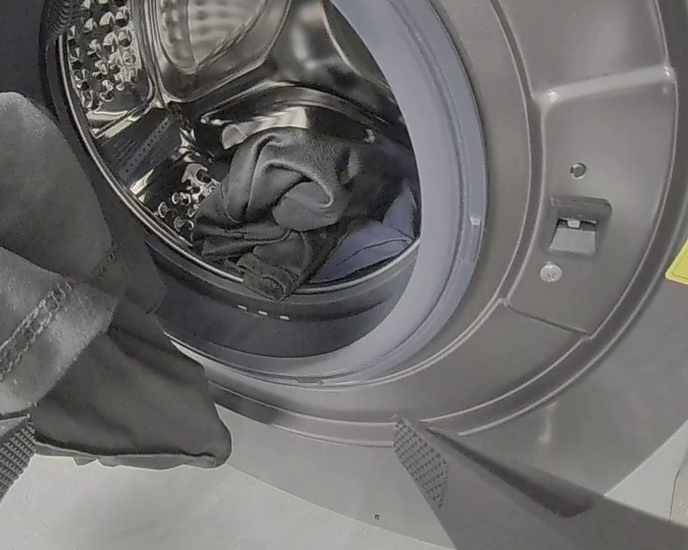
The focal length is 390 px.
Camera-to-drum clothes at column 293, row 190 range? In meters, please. Its depth is about 0.326 m.
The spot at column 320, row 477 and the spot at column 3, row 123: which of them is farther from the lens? Probably the spot at column 320, row 477.
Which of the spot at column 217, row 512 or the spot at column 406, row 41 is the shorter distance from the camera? Looks like the spot at column 406, row 41.
